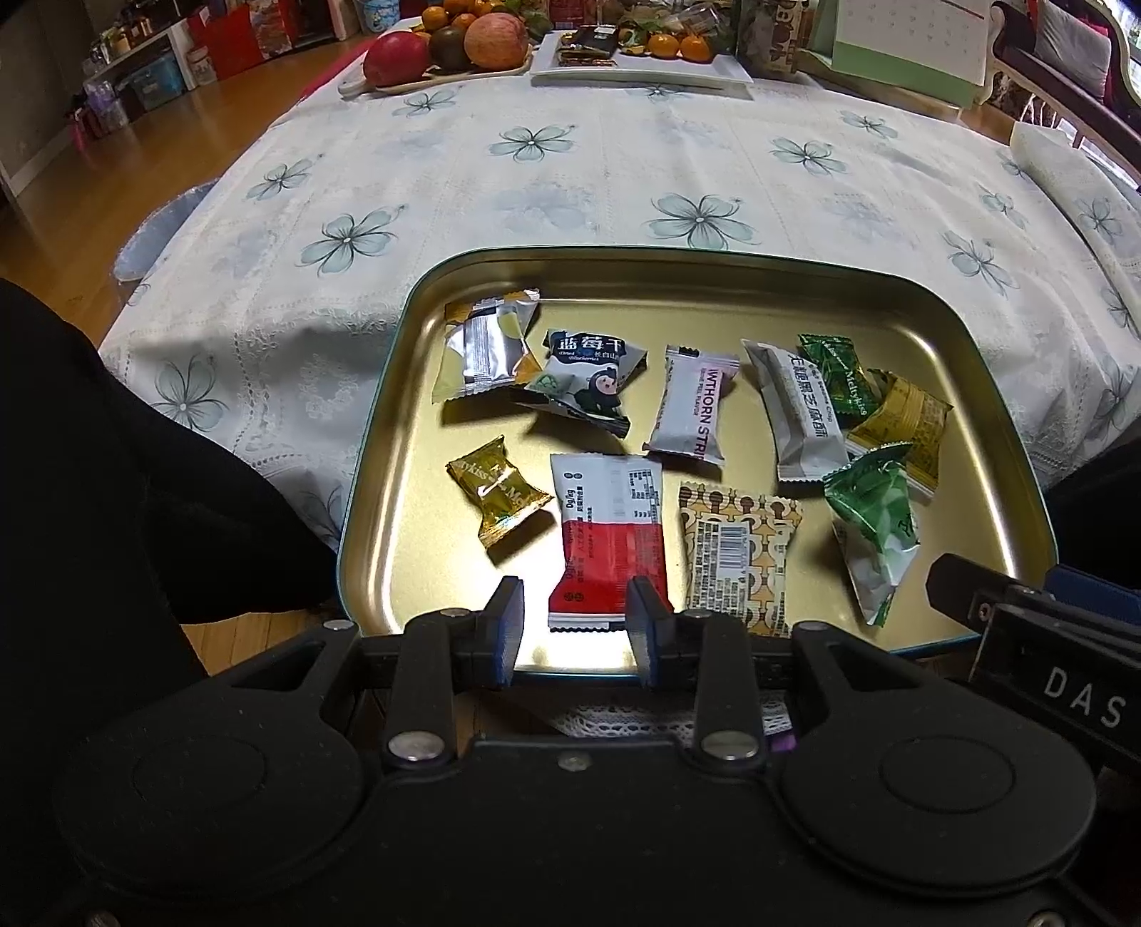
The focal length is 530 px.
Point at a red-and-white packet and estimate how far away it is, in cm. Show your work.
Location: (610, 532)
Edges: (562, 543), (664, 543)
Size in the image = 664 - 562 = 102 px
Real size: about 4.1 cm
Distance from the camera = focal length * real size / size in the image = 530 * 4.1 / 102 = 21.3 cm
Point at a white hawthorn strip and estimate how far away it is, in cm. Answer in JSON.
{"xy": [692, 406], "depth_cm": 23.3}
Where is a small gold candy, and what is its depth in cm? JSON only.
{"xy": [498, 491], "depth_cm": 21.6}
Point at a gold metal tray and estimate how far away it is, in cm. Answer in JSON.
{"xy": [713, 284], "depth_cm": 27.8}
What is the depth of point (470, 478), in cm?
22.1
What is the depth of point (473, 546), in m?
0.218
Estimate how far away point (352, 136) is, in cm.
44.1
